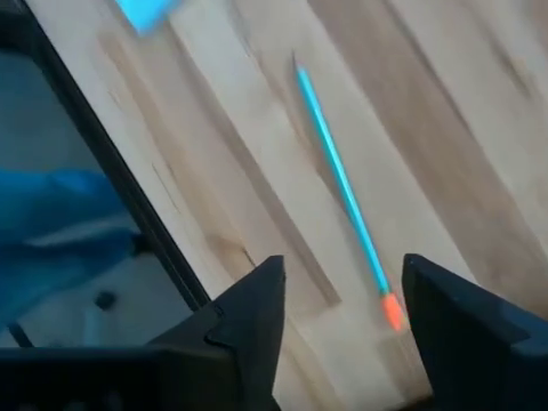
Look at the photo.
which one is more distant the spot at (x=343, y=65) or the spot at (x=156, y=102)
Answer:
The spot at (x=156, y=102) is the farther one.
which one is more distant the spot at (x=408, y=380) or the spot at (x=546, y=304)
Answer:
The spot at (x=408, y=380) is the farther one.
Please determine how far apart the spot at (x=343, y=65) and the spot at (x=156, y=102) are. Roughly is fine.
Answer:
Close to 14 cm.
